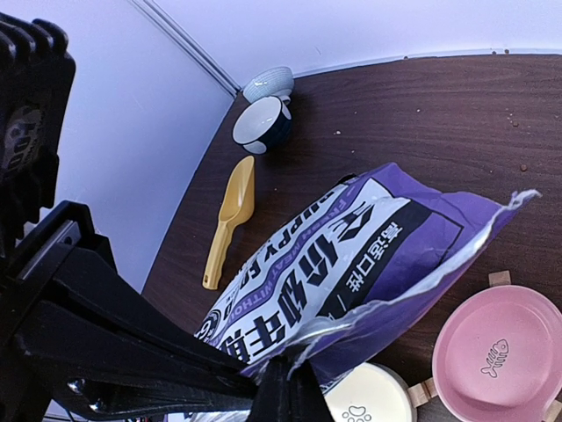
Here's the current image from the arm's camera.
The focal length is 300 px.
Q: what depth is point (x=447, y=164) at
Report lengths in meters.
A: It's 0.345 m away.
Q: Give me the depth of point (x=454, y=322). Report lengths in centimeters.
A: Maybe 22.6 cm.
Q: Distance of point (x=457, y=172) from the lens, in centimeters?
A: I'd say 33.2 cm.
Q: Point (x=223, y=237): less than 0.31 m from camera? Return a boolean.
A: False
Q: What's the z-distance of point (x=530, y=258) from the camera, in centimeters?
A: That's 23.9 cm.
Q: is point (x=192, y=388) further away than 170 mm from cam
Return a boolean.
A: False
